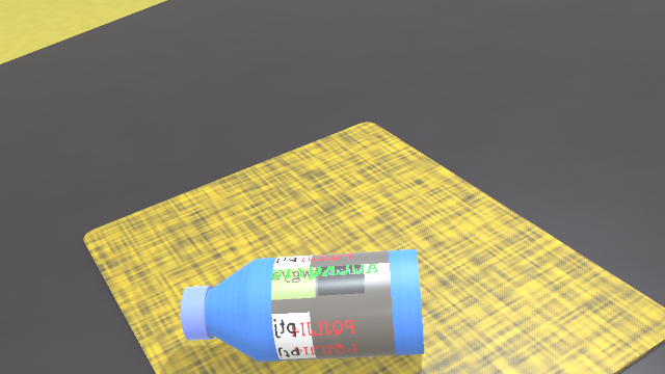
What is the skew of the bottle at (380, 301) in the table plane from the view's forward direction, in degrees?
84 deg

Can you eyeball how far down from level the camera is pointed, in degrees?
34 deg

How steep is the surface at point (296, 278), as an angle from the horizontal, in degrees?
15 deg

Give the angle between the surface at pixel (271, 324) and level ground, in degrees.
63 deg

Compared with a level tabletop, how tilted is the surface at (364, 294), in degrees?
37 deg

